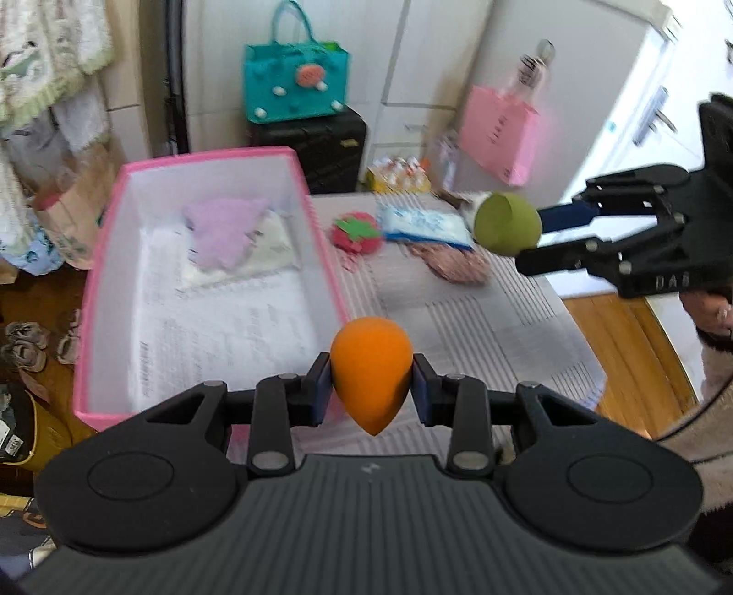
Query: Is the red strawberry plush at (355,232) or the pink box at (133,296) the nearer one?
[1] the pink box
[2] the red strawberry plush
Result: [1] the pink box
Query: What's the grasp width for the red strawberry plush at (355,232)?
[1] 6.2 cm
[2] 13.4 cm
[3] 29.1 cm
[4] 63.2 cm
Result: [1] 6.2 cm
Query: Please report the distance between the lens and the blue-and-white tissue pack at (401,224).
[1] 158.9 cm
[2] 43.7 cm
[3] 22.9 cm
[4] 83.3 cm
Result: [2] 43.7 cm
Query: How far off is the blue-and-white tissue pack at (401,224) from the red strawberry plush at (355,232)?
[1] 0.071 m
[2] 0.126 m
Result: [1] 0.071 m
